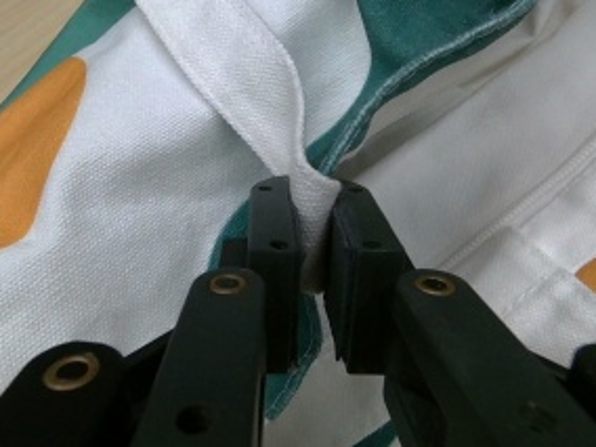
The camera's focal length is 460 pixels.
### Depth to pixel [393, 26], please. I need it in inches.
6.3 in

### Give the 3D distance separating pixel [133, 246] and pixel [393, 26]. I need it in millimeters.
118 mm

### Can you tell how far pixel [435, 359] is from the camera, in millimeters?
61 mm

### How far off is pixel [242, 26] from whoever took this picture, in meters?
0.128 m

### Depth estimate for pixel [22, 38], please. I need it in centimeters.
28.6 cm

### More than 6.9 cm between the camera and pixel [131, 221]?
Yes

